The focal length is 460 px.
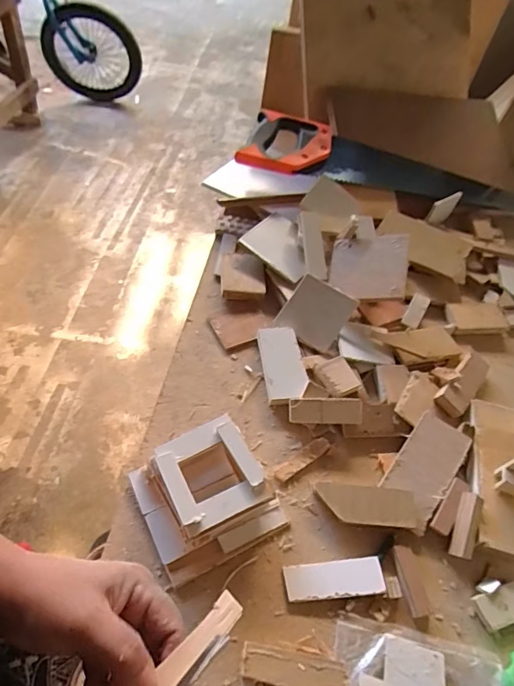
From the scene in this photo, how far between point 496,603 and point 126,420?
3.914 ft

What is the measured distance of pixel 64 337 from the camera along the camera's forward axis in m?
1.646

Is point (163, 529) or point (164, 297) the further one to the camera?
point (164, 297)

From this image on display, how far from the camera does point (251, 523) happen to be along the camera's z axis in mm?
452

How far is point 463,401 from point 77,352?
138.2 cm

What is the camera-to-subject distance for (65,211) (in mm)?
2112

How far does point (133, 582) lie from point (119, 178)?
7.539 feet

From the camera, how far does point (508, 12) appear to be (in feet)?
6.011

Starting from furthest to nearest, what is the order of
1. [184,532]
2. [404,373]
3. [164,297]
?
[164,297], [404,373], [184,532]

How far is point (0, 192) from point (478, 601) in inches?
97.93

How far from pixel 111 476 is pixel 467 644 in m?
1.110

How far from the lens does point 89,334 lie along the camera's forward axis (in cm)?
167.3

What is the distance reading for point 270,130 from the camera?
75.1cm

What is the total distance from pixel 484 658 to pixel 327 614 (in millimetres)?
140

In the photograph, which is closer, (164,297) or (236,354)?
(236,354)

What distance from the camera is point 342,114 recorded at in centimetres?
78.1

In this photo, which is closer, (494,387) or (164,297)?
(494,387)

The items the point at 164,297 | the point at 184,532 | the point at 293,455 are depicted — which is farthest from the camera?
the point at 164,297

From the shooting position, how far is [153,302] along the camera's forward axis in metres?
1.803

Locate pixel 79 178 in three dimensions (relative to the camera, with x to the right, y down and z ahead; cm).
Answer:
(-89.0, -81.8, 225.1)

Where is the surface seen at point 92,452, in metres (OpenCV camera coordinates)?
(-0.513, 0.342, 1.365)

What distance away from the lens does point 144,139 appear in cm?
250.9

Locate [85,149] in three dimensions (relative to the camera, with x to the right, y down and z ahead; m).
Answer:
(-0.935, -1.045, 2.446)
